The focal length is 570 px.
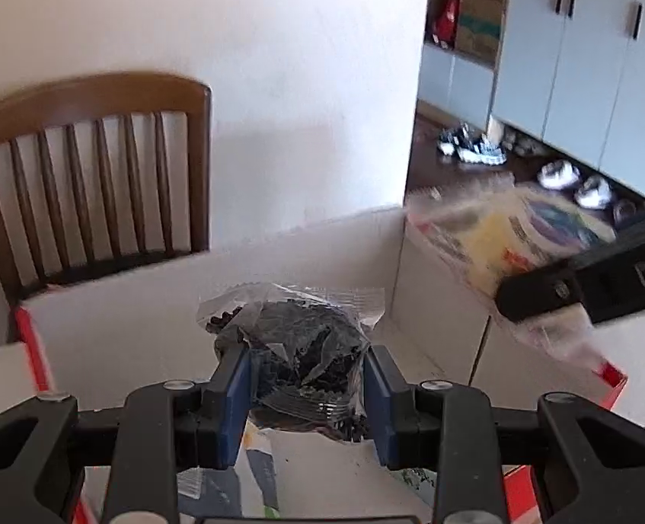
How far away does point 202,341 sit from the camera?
37.6cm

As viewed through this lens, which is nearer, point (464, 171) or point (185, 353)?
point (185, 353)

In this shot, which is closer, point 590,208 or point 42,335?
point 42,335

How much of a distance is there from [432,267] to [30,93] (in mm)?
755

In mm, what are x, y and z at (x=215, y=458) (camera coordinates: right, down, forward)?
(-19, 37, 100)

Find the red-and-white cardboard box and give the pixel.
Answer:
(236, 279)

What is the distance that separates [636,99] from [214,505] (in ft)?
7.353

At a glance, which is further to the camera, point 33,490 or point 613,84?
point 613,84

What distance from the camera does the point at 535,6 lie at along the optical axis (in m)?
2.206

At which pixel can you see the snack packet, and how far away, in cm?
(502, 231), 21.4 cm

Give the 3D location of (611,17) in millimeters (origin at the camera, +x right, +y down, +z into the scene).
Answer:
(1159, -949, 1907)

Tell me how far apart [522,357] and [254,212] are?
0.970 m

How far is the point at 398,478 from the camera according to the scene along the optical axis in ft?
1.135

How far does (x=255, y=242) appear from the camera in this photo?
360mm

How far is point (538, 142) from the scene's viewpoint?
8.161 feet

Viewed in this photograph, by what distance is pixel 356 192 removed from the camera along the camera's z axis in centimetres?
139.1

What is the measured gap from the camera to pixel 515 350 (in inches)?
13.87

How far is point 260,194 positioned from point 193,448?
1161 mm

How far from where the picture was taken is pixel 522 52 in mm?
2356
